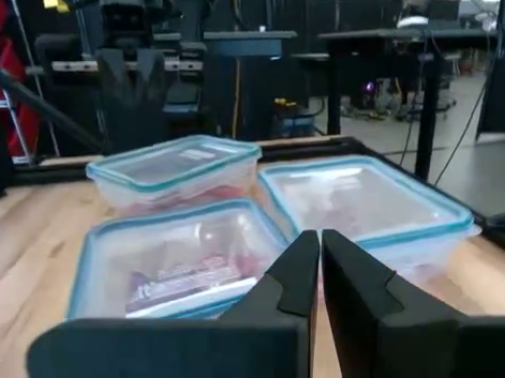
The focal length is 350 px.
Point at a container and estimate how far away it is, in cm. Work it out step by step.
Position in the image: (191, 170)
Opposite edges: (98, 186), (256, 160)
Apparent size = √((256 - 98)² + (186 - 160)²) = 160 px
Physical size ≈ 23.0 cm
Depth = focal length × physical size / apparent size = 350 × 23.0 / 160 = 50.3 cm
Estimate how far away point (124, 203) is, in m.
0.481
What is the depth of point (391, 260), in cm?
32.7
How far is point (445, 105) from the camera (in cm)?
410.7
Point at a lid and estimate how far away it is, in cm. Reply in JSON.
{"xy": [224, 247], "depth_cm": 34.4}
